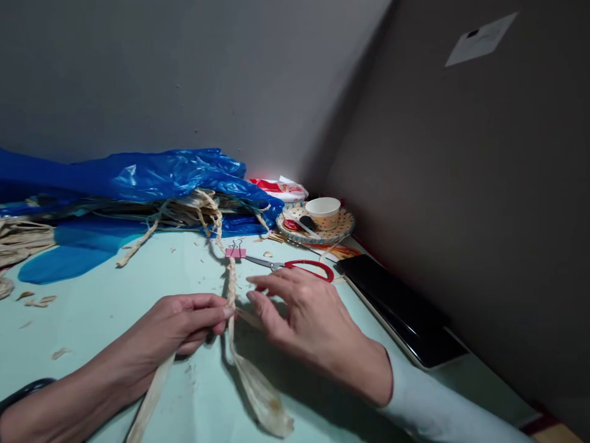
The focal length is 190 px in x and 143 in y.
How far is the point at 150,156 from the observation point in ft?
1.206

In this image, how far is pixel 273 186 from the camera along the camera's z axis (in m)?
0.522

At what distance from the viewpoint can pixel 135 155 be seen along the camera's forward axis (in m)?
0.363

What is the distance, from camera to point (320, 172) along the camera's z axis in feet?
1.842

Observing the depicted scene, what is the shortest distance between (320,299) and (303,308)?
1.8cm

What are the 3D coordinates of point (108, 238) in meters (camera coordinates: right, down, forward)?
(-0.318, 0.039, 0.299)

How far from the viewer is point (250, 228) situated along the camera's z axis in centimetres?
40.3

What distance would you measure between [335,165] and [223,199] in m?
0.343

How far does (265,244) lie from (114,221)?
0.964 feet

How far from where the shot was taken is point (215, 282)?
0.271m

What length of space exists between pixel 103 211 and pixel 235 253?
301 millimetres

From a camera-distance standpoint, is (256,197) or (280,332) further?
(256,197)

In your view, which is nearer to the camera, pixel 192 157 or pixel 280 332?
pixel 280 332

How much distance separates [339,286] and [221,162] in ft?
1.306

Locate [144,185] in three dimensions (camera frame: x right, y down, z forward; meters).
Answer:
(-0.254, -0.081, 0.303)

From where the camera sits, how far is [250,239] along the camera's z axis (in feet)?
1.253

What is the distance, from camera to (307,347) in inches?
5.70

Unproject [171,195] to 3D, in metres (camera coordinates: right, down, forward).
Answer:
(-0.203, -0.057, 0.299)

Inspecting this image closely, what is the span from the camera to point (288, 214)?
475 mm

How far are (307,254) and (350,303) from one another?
123mm
